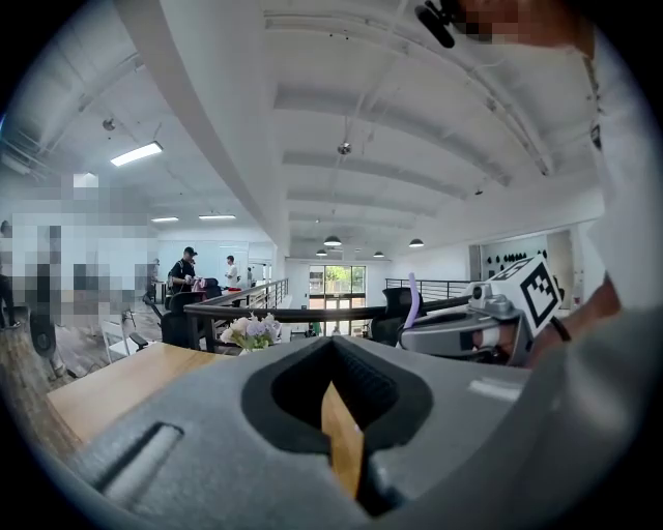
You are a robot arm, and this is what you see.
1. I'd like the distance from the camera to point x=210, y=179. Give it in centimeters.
It's 311.2cm away.
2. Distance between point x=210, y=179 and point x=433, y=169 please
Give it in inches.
About 221.8in apart.
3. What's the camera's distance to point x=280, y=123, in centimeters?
Roughly 209.8cm from the viewpoint.
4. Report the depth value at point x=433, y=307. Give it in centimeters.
The depth is 111.7cm.
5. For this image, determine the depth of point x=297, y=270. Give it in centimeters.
Close to 632.7cm.
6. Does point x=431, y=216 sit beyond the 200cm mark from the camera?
Yes
